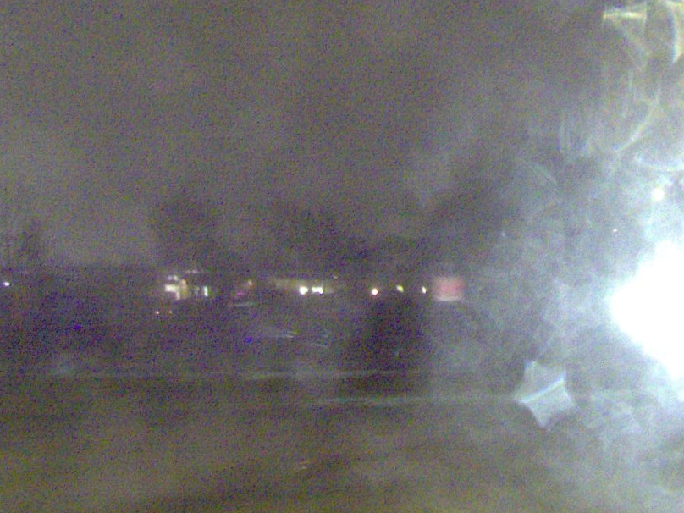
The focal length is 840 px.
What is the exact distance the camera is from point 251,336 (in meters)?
15.6

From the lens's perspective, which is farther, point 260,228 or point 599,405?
point 260,228

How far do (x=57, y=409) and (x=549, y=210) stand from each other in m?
14.3

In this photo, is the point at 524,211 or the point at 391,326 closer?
the point at 391,326

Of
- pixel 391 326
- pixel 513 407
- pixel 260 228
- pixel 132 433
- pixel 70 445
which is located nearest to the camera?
pixel 70 445

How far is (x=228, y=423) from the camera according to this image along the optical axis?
908 centimetres

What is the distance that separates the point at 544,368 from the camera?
680 inches

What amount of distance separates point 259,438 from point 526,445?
262 cm

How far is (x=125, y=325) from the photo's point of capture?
53.6 ft

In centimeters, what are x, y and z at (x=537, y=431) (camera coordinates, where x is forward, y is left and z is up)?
(875, -211, -180)

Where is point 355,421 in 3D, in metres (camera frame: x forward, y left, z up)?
(9.32, -0.16, -1.76)

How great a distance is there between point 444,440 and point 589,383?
6.05 metres

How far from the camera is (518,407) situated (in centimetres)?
1071

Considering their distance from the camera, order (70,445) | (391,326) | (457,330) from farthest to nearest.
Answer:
1. (457,330)
2. (391,326)
3. (70,445)

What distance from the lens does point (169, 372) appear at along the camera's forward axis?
15.4 metres

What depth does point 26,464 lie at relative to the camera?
7143 millimetres

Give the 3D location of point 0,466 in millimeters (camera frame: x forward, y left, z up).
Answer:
(7083, 2715, -1636)

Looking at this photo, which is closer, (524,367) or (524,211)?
(524,367)

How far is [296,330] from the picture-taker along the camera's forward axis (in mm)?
16152

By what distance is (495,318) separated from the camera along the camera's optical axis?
17205mm

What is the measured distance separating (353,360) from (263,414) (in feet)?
20.9

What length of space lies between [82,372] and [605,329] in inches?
557

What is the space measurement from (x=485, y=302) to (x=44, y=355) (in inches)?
335
